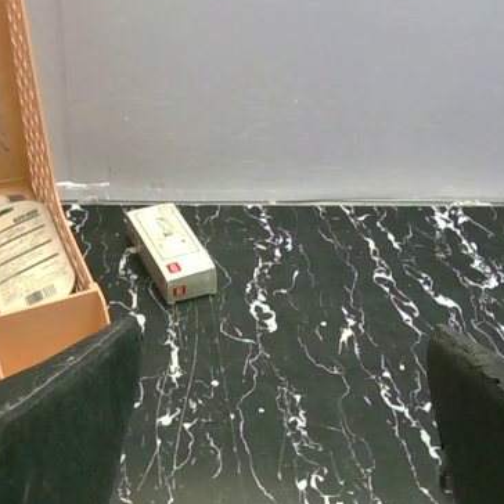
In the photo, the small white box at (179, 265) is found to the left of the gripper.
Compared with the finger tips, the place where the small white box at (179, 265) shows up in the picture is higher.
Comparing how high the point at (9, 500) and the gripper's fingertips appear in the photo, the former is lower.
